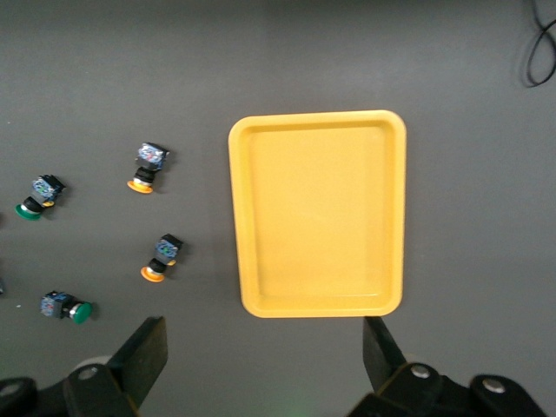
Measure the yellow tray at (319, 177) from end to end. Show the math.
Physical size ~ 33.1 cm
Opposite edges: (316, 114), (323, 316)
Size in the image = sqrt((323 - 316)**2 + (316 - 114)**2) = 202 px
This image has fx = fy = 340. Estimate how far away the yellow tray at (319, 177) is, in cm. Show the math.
Depth = focal length * physical size / size in the image = 340 * 33.1 / 202 = 55.7 cm
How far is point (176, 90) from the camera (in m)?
0.53
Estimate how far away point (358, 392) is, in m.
0.63
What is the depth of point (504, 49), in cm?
48.8
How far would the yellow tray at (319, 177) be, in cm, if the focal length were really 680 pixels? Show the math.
Depth = focal length * physical size / size in the image = 680 * 33.1 / 202 = 111.4 cm
